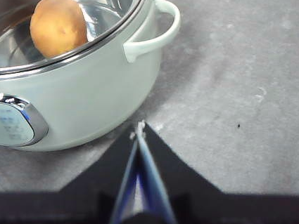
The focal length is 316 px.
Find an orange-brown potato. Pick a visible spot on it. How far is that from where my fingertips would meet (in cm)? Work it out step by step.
Where the fingertips would meet: pixel (138, 131), depth ~ 13.4 cm
Orange-brown potato: pixel (58, 25), depth ~ 34.4 cm
Forward = object depth - fingertip depth = 34.4 - 13.4 = 21.0 cm
Right of the fingertips ~ -8.6 cm
Down from the fingertips ~ -7.4 cm
Total distance = sqrt(forward**2 + right**2 + down**2) = sqrt(21.0**2 + (-8.6)**2 + (-7.4)**2) = 23.9 cm
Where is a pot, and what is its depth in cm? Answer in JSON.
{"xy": [90, 91], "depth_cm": 28.4}
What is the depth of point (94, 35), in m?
0.423
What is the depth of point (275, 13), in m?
0.461
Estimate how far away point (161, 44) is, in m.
0.279
